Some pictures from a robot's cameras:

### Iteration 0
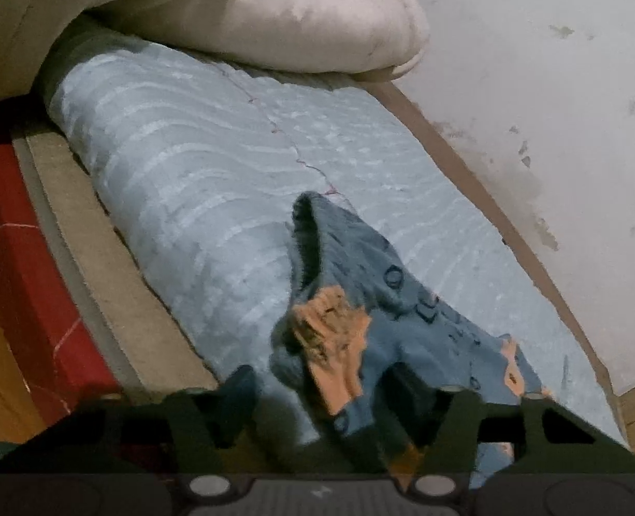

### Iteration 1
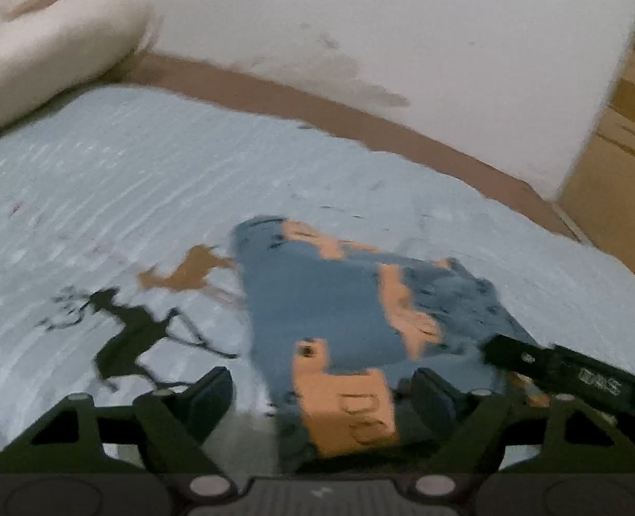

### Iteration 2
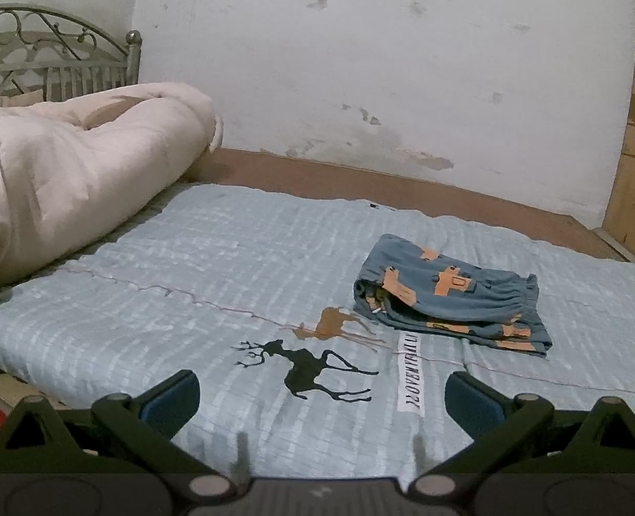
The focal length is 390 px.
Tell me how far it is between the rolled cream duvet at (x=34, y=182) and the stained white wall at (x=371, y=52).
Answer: 55.1 in.
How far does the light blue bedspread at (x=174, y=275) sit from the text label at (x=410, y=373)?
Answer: 11.8 in.
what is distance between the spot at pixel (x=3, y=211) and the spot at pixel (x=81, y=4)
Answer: 61.4 in.
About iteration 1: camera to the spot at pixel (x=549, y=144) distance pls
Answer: 52.2 in.
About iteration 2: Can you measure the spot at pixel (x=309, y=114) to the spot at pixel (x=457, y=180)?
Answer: 26.7 in.
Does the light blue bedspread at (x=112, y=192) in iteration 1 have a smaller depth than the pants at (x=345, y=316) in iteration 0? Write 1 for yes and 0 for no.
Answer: 0
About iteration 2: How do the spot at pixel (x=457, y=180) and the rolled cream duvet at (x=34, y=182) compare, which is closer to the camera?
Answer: The rolled cream duvet at (x=34, y=182).
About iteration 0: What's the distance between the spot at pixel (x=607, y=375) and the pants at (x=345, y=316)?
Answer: 61.6 in.
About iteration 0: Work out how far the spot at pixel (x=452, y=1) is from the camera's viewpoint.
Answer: 50.7 in.
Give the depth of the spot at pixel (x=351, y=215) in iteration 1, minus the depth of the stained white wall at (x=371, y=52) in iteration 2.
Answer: -38.7 in.
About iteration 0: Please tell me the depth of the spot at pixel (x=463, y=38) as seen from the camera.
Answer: 51.8 in.
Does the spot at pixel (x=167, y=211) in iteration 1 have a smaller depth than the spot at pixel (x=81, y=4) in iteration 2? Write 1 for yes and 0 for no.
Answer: 1
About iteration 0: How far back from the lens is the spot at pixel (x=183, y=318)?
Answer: 7.0 in.
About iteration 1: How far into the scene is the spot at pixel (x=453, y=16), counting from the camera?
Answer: 45.8 in.
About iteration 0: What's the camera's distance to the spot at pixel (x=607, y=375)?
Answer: 45.0 in.
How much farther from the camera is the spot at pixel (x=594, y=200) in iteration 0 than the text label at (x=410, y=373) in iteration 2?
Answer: 35.3 in.
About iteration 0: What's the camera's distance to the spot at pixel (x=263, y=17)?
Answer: 12.3 in.
